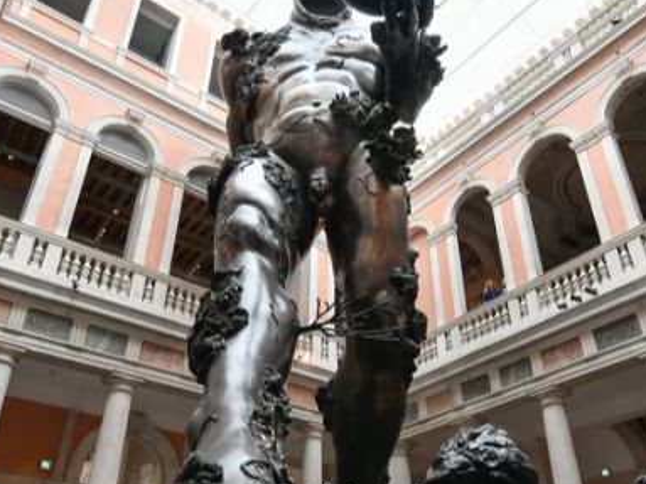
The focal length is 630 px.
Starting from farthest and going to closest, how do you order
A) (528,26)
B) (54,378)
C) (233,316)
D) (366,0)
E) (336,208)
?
(528,26)
(54,378)
(366,0)
(336,208)
(233,316)

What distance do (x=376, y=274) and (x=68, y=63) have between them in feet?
34.5

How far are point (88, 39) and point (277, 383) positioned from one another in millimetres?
11584

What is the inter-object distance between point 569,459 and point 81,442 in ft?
24.1

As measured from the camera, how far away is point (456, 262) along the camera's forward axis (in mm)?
11455

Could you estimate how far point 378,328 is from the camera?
6.26ft

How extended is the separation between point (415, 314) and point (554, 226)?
12.9 m

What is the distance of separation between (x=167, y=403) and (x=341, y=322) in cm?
844

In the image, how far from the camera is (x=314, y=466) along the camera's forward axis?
9.14 metres

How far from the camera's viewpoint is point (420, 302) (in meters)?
12.0

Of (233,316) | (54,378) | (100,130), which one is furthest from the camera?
(100,130)

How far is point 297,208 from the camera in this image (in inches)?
81.4

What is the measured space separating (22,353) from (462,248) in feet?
33.5

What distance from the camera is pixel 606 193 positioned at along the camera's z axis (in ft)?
30.6

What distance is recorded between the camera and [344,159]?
215cm

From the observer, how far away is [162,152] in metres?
11.2

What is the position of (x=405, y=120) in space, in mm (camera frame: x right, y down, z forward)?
(338, -483, 2558)

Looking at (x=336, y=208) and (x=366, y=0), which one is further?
(x=366, y=0)

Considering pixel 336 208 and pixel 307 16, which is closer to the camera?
pixel 336 208

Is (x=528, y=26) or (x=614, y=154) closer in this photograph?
(x=614, y=154)

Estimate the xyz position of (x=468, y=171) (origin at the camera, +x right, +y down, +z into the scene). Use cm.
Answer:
(281, -133, 1210)

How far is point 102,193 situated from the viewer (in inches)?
513

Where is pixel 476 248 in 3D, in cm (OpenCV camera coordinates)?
(359, 19, 1451)
